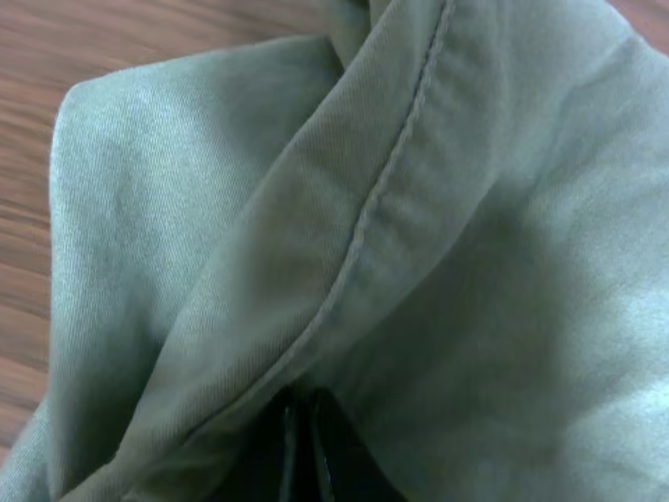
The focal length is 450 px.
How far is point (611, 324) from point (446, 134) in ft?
0.224

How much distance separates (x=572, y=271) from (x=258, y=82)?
94 millimetres

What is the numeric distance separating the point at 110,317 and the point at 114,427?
2.4 centimetres

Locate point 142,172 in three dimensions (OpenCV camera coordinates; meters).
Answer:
(-0.043, -0.018, 0.100)

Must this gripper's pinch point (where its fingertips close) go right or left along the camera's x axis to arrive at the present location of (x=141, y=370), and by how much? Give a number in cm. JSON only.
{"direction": "left", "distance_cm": 3.5}

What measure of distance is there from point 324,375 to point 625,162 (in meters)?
0.099

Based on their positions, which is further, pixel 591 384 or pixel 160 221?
pixel 591 384

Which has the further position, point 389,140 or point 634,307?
point 634,307

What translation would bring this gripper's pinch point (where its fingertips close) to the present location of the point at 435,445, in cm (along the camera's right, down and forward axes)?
(3.2, 1.4, 1.7)

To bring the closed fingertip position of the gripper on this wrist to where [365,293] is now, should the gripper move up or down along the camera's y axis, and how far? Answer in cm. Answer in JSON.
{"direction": "up", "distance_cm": 2.4}

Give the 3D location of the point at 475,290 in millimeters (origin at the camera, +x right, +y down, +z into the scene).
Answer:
(36, 10, 118)

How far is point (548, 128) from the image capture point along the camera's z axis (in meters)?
0.122

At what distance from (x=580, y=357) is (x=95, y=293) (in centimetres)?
12.2

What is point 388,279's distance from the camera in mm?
107

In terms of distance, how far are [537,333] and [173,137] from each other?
0.103 m

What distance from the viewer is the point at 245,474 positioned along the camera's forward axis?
5.9cm

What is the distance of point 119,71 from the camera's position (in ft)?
0.341

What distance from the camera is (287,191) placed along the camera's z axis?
101mm

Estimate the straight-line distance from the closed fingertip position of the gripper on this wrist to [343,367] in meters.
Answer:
0.016

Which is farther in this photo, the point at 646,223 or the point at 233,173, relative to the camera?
the point at 646,223

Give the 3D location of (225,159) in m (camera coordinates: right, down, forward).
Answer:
(-0.025, -0.021, 0.103)

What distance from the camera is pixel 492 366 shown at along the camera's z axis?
0.118 metres

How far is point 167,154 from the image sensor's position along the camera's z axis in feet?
0.329

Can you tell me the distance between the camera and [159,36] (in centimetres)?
11.8

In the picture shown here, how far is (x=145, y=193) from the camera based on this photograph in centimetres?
10.0
